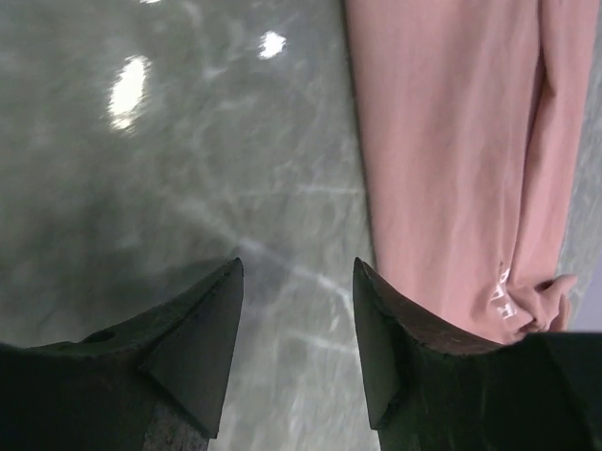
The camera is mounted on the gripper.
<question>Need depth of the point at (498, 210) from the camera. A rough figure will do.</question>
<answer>28 centimetres from the camera.</answer>
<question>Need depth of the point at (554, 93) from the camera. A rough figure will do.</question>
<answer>26 centimetres from the camera.</answer>
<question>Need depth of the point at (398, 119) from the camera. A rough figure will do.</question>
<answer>19 centimetres from the camera.</answer>
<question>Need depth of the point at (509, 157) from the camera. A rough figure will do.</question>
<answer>27 centimetres from the camera.</answer>
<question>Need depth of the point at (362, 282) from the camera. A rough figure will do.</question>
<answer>12 centimetres from the camera.</answer>
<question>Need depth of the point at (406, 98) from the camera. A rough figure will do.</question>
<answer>19 centimetres from the camera.</answer>
